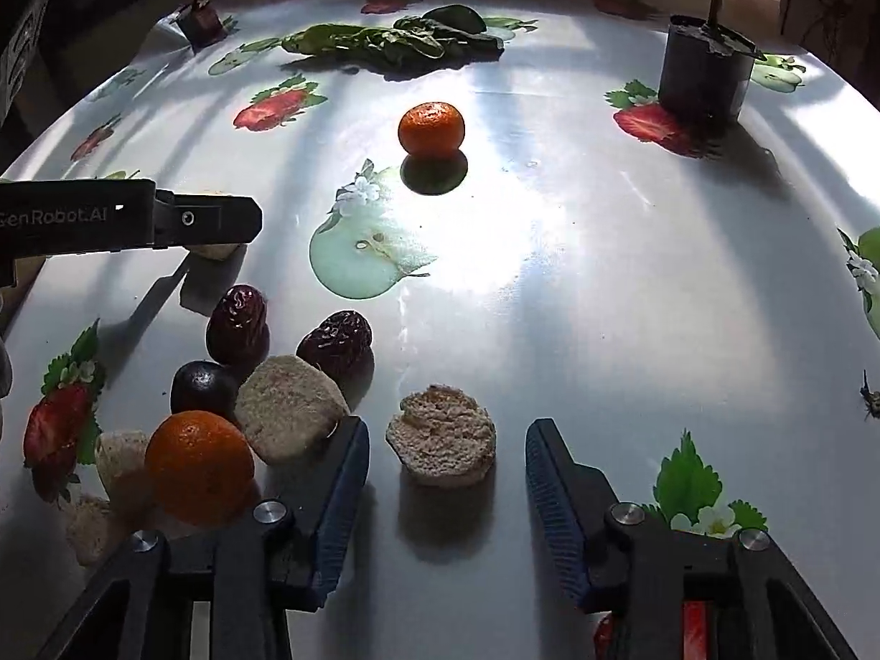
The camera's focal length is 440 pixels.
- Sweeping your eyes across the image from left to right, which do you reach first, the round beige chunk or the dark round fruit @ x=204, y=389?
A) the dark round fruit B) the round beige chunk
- A
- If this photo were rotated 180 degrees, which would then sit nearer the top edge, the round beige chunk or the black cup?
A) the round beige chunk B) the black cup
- A
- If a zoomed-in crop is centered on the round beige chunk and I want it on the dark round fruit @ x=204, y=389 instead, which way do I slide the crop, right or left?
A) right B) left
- B
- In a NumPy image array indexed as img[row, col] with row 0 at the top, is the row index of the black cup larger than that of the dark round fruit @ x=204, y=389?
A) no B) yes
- A
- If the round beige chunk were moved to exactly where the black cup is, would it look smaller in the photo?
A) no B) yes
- B
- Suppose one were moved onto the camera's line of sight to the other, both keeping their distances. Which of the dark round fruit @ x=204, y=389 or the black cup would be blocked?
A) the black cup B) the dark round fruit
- A
